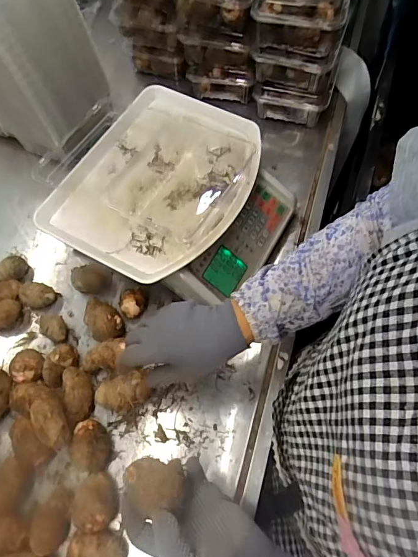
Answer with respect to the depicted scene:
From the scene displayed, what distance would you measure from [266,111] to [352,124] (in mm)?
185

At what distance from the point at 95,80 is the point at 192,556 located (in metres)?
0.703

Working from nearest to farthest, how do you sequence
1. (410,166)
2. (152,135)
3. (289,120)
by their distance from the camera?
(410,166), (152,135), (289,120)

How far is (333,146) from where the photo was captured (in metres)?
0.705

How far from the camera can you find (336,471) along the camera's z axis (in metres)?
0.281

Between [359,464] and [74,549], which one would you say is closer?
[359,464]

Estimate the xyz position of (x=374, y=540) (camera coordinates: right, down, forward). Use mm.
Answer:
(97, 154, 240)

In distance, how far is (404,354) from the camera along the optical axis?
251mm

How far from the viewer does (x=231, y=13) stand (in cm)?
62.2

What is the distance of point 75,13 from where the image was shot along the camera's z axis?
2.079 feet

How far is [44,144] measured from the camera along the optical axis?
70.7cm

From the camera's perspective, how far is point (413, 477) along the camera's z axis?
0.222m

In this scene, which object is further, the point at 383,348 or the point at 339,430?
the point at 339,430

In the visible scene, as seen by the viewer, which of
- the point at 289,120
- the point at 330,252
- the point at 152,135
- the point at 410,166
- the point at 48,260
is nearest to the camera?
the point at 410,166

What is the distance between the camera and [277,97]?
2.345 feet

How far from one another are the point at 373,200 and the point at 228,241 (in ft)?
0.722

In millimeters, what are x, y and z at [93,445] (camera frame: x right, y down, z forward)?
(-137, 198, 485)

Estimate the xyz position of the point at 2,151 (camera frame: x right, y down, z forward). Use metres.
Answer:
(-0.396, -0.242, 0.786)

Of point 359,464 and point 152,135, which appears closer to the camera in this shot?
point 359,464

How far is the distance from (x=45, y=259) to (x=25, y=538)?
39.0cm

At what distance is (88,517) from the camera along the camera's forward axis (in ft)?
1.480

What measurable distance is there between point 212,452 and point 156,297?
0.232m

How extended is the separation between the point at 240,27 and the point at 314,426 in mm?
607
